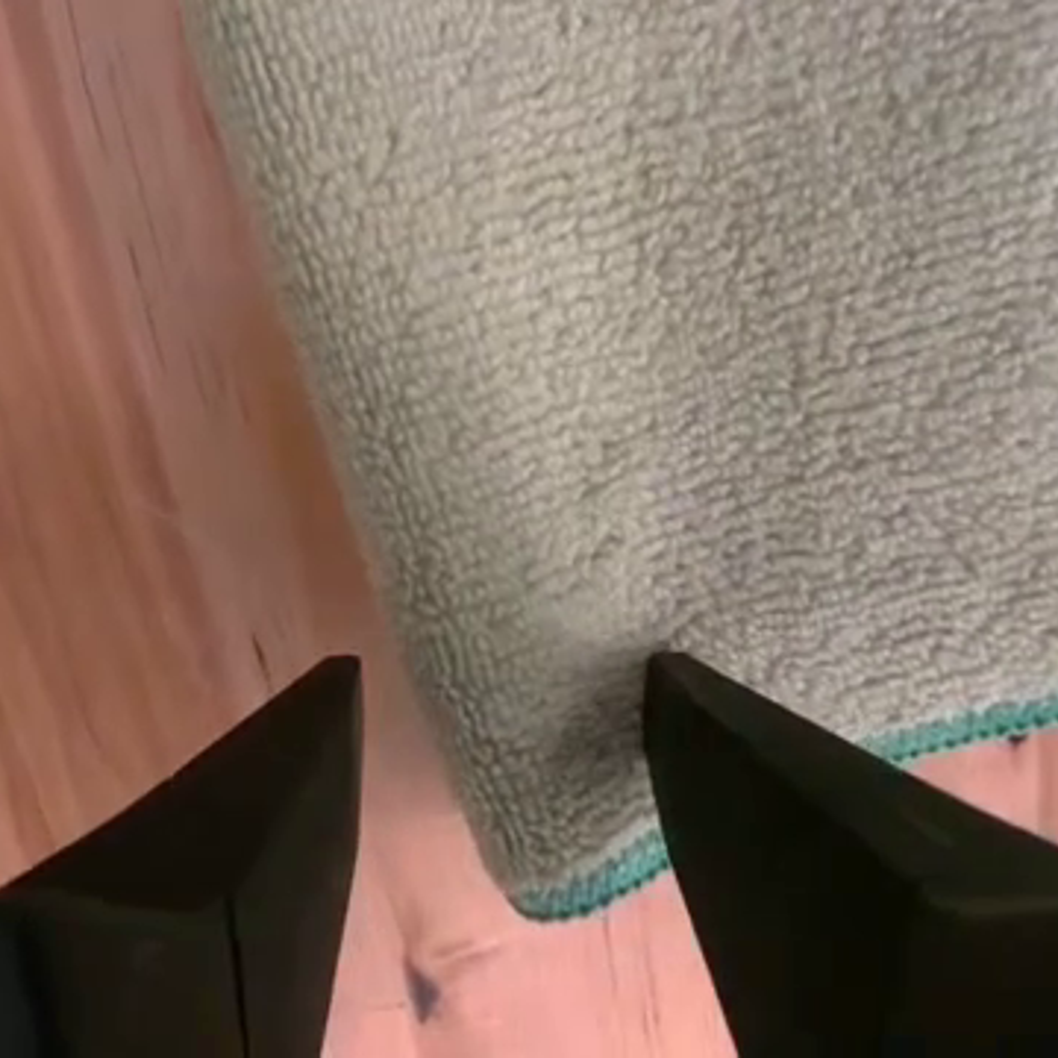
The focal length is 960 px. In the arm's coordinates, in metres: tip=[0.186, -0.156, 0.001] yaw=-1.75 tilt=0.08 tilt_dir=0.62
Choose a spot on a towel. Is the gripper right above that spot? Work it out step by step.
Towel: at (815, 298)
Going straight down, the gripper lands at: (514, 665)
Offset right in the picture ≈ 0.033 m
Offset up in the picture ≈ 0.044 m
Picture right, in the arm's axes = (cos(yaw), sin(yaw)) = (cos(-1.75), sin(-1.75)) = (-0.178, -0.984)
Picture up, in the arm's axes = (-sin(yaw), cos(yaw)) = (0.984, -0.178)
Move = offset right * picture right + offset up * picture up = 0.033 * (-0.178, -0.984) + 0.044 * (0.984, -0.178) = (0.037, -0.040) m
New position = tip + move = (0.186, -0.156) + (0.037, -0.040) = (0.223, -0.196) m
Distance to move = sqrt(0.037^2 + (-0.040)^2) = 0.054 m
Lined up (within 0.02 m)? 0.054 >= 0.02, so no
